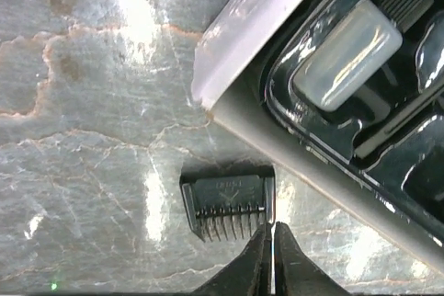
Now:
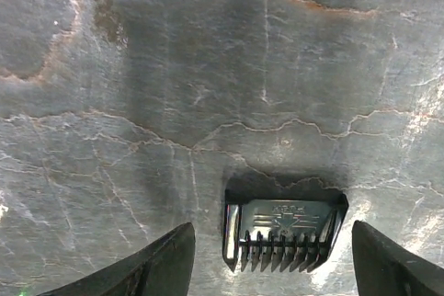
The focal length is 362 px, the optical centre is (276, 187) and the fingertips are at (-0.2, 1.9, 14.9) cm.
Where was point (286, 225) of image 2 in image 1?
[230, 197]
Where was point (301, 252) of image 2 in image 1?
[250, 218]
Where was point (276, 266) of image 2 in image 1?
[235, 233]
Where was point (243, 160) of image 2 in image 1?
[187, 151]
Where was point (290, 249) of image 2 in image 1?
[236, 217]
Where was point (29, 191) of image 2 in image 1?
[42, 194]
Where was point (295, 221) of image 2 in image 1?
[236, 192]
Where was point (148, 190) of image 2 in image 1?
[125, 183]
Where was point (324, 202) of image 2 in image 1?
[255, 176]
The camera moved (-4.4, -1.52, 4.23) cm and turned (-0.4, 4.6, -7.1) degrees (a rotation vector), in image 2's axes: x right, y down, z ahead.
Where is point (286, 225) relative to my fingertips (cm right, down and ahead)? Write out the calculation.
In image 1: (230, 197)
Lens distortion: small
Corrected for the turn = (230, 197) rotated by (0.4, -4.6, 7.1) degrees = (199, 187)
Parallax in x = 199 - 286 = -87 px
Pixels from centre = 199 - 276 = -77 px
Depth = (focal length * move right - pixels from centre * move ahead) / parallax = (362 * (-4.4) - (-77) * 4.23) / (-87) = (-1592.8 - (-325.71)) / (-87) = -1267.09 / (-87) = 14.6 cm
Right of the camera = (x - centre x) * depth / focal length = (286 - 276) * 14.6 / 362 = 0.4 cm
Down from the camera = (y - centre y) * depth / focal length = (225 - 187) * 14.6 / 362 = 1.5 cm
Offset = (right, down, depth) - fingertips = (0.4, 1.5, 14.6) - (-0.2, 1.9, 14.9) = (0.6, -0.4, -0.3) cm
Is that point where the fingertips would close? yes
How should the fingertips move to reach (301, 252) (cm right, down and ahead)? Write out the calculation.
In image 1: (250, 218)
Lens distortion: small
Corrected for the turn = (250, 218) rotated by (0.4, -4.6, 7.1) degrees = (217, 210)
Parallax in x = 217 - 301 = -84 px
Pixels from centre = 217 - 276 = -59 px
Depth = (focal length * move right - pixels from centre * move ahead) / parallax = (362 * (-4.4) - (-59) * 4.23) / (-84) = (-1592.8 - (-249.57)) / (-84) = -1343.23 / (-84) = 16.0 cm
Right of the camera = (x - centre x) * depth / focal length = (301 - 276) * 16.0 / 362 = 1.1 cm
Down from the camera = (y - centre y) * depth / focal length = (252 - 187) * 16.0 / 362 = 2.9 cm
Offset = (right, down, depth) - fingertips = (1.1, 2.9, 16.0) - (-0.2, 1.9, 14.9) = (1.3, 1.0, 1.1) cm
Is that point where the fingertips would close? maybe
